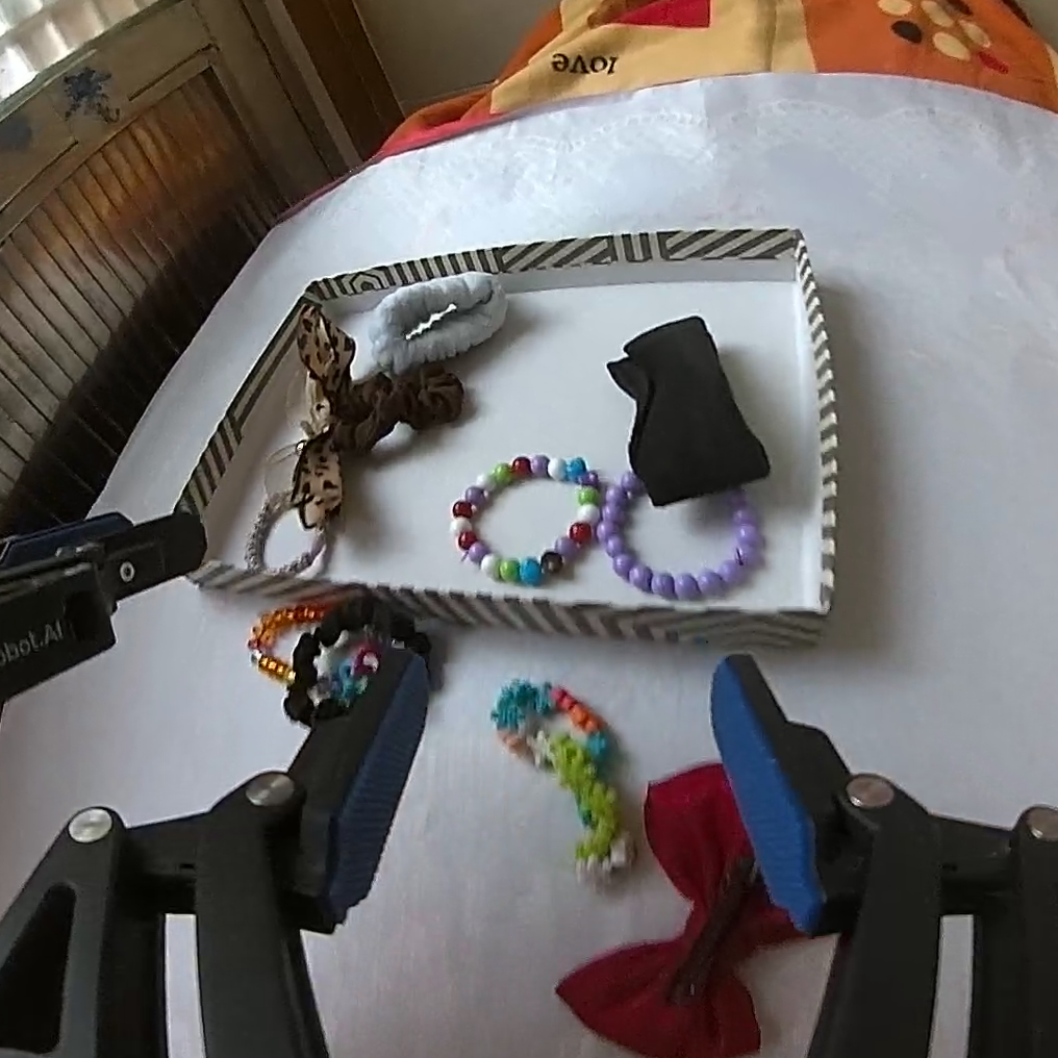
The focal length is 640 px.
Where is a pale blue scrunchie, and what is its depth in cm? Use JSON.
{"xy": [426, 323], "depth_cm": 34.9}
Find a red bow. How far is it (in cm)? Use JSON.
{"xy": [670, 1000], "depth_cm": 15.0}
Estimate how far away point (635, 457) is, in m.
0.26
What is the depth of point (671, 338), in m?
0.28
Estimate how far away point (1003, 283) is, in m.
0.29
